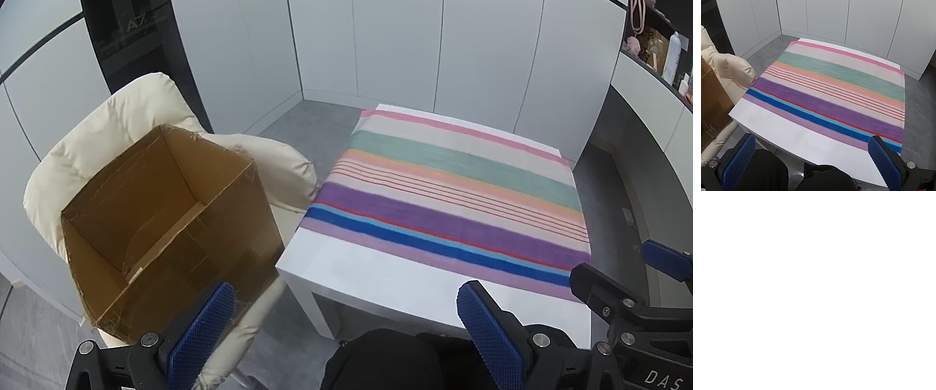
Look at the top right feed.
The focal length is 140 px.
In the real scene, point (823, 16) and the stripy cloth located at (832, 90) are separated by 1132mm, point to point.
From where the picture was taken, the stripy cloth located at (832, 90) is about 467mm away.
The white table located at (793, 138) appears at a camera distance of 358mm.
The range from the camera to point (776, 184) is 264mm.
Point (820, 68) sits 540mm from the camera.
